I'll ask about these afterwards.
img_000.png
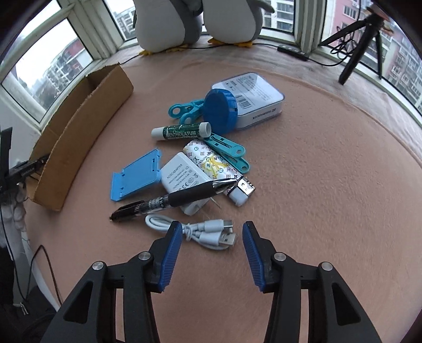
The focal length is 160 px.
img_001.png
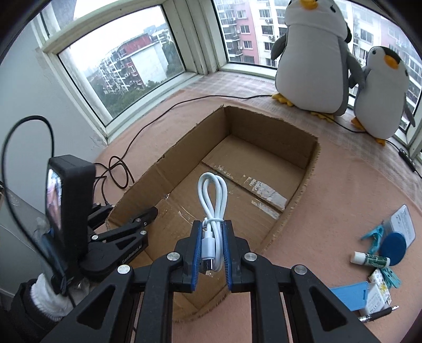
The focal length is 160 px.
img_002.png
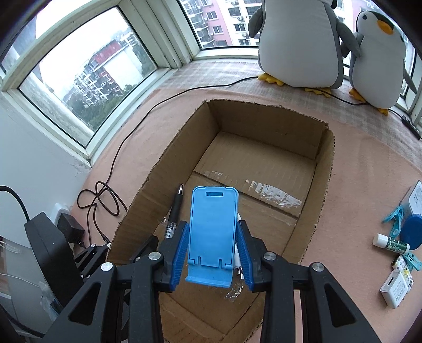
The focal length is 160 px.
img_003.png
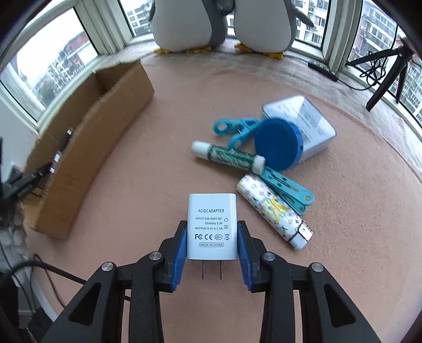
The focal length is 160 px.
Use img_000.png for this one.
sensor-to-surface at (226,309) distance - 11.2 cm.
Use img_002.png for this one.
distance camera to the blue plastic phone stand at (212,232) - 11.6 cm.
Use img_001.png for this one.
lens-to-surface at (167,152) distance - 21.9 cm.
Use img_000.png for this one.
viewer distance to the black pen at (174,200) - 12.1 cm.
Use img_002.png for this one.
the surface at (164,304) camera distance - 15.1 cm.
